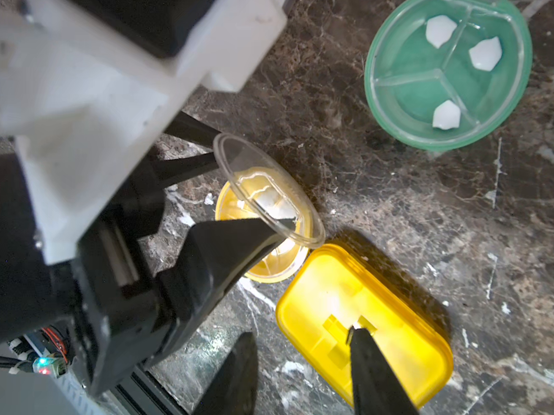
(1) How far are the tips of the gripper jaws from the green pillbox at [448, 68]? Use a full sentence.
Solution: The straight-line distance between the gripper tips and the green pillbox at [448, 68] is 14.2 centimetres.
(2) Q: how far are the fingertips from the round yellow pillbox at [272, 270]? Use a full sentence.
Solution: The straight-line distance between the gripper tips and the round yellow pillbox at [272, 270] is 10.4 centimetres.
(3) how far sideways is the rectangular yellow pillbox at [395, 305] from the tool tip
Use a full sentence.
Solution: The sideways correction needed to align the end effector with the rectangular yellow pillbox at [395, 305] is 5.2 centimetres to the right.
(4) fingertips to the rectangular yellow pillbox at [395, 305], forward component along the gripper's axis only? Use a full sentence.
Solution: The fingertips would come level with the rectangular yellow pillbox at [395, 305] after a forward move of 5.5 centimetres.
